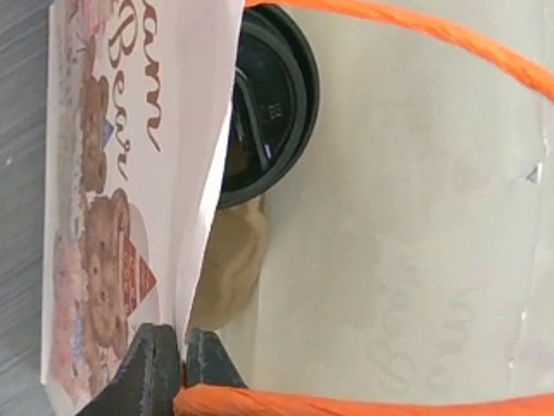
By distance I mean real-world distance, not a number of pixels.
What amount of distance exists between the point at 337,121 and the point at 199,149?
234mm

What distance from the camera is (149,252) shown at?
15.7 cm

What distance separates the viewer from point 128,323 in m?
0.172

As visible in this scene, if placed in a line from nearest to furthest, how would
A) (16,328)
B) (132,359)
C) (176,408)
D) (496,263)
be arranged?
(176,408), (132,359), (496,263), (16,328)

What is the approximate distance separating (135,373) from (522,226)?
195 mm

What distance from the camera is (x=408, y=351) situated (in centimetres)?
28.9

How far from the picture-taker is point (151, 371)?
0.109 metres

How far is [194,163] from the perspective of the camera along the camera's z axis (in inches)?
5.40

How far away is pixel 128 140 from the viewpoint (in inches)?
7.03

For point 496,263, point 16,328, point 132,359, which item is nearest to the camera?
point 132,359

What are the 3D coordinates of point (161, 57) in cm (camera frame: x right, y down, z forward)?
(-2.7, -3.4, 15.6)

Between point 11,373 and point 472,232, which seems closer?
point 472,232

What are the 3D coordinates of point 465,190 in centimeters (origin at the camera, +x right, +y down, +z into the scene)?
(7.5, -0.6, 28.5)

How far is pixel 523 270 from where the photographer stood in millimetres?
260

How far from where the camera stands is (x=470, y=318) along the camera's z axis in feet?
0.879

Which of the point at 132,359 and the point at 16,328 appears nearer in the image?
the point at 132,359

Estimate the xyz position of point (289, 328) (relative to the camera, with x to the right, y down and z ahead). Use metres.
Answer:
(0.006, 0.066, 0.367)

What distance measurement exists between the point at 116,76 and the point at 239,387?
0.373 ft

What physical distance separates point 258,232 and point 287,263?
0.082 feet

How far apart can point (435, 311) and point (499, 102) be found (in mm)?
86

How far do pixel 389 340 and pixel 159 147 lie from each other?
0.176m

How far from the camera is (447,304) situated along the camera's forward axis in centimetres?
27.7

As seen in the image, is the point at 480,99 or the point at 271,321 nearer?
the point at 480,99
